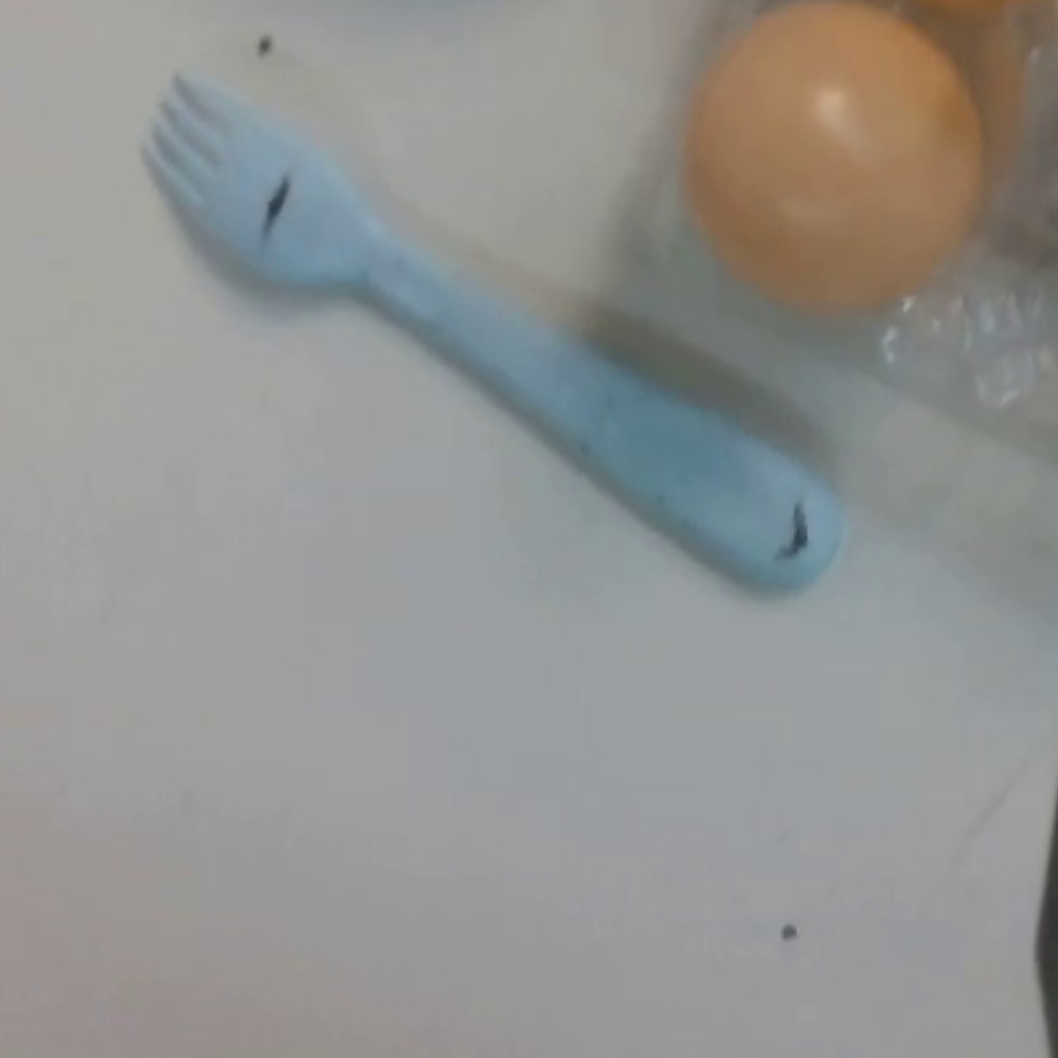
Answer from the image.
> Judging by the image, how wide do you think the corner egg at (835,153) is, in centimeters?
about 4.4 cm
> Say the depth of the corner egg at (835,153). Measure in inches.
about 9.1 in
